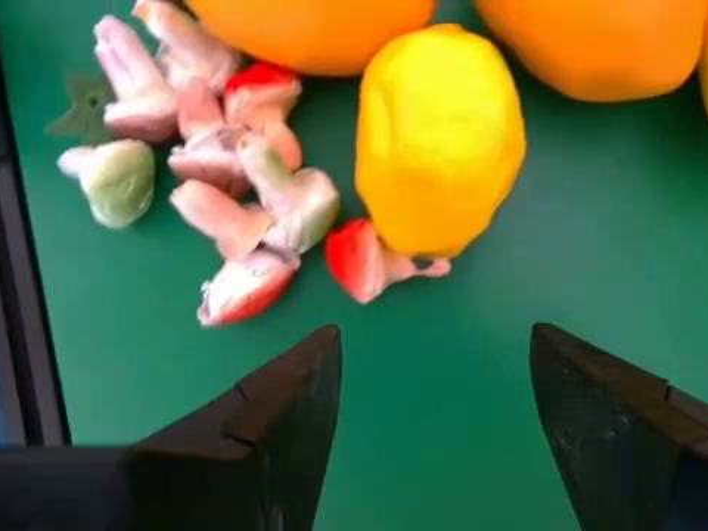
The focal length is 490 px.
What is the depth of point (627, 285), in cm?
16.8
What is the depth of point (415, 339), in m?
0.170
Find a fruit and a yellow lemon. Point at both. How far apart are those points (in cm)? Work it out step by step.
Fruit: at (611, 50), depth ~ 14.0 cm
Yellow lemon: at (441, 123), depth ~ 12.9 cm
Gap in the image plane ~ 5.6 cm
Depth gap = 14.0 - 12.9 = 1.1 cm
Distance = sqrt(gap in the image plane**2 + depth gap**2) = sqrt(5.6**2 + 1.1**2) = 5.7 cm
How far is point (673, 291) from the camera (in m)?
0.167
